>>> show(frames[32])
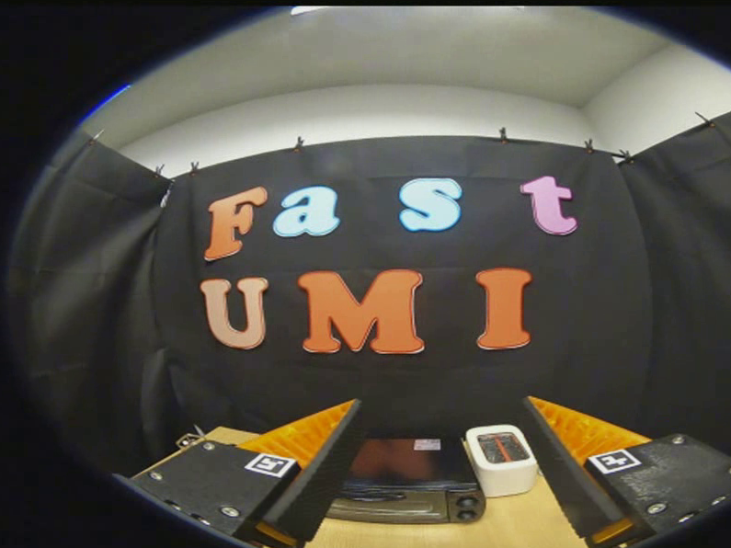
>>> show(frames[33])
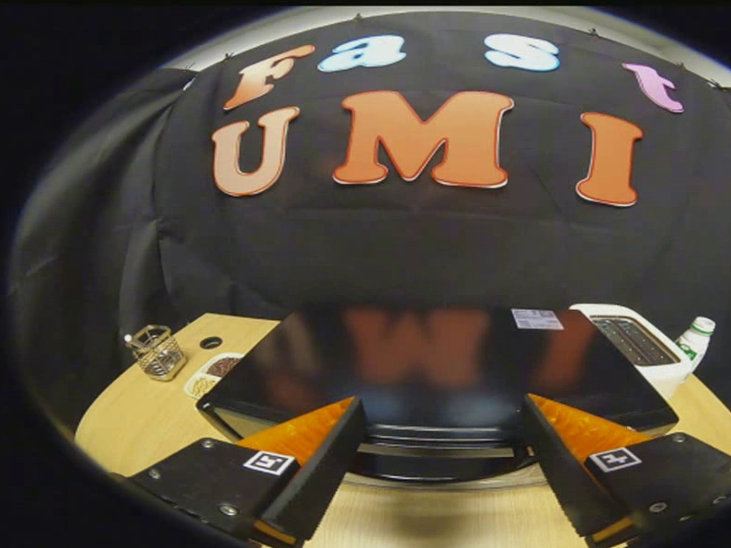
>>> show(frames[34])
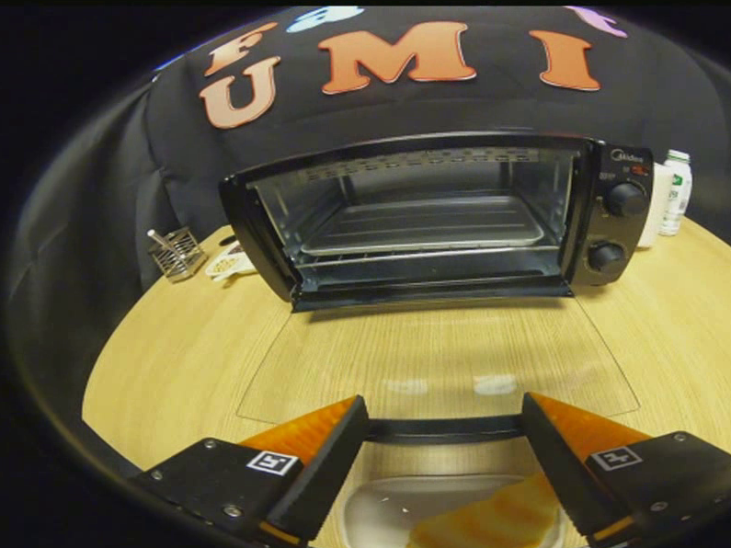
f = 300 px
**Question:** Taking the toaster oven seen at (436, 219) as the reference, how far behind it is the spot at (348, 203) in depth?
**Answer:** about 10.8 cm

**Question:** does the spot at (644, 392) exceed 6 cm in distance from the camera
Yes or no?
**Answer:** yes

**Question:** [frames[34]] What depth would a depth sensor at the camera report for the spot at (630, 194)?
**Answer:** about 15.2 cm

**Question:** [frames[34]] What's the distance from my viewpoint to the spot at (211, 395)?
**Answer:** about 25.7 cm

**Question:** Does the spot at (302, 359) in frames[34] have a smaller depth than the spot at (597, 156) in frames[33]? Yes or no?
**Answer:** yes

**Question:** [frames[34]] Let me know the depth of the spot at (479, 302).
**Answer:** about 28.0 cm

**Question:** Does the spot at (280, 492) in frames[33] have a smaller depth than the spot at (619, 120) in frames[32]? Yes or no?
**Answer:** yes

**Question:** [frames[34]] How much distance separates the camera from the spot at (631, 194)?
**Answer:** about 15.1 cm

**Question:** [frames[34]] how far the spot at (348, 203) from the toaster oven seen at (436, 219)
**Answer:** about 15.8 cm

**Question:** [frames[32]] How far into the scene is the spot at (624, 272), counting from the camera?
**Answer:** about 74.5 cm

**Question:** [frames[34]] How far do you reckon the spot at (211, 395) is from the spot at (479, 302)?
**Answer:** about 29.9 cm

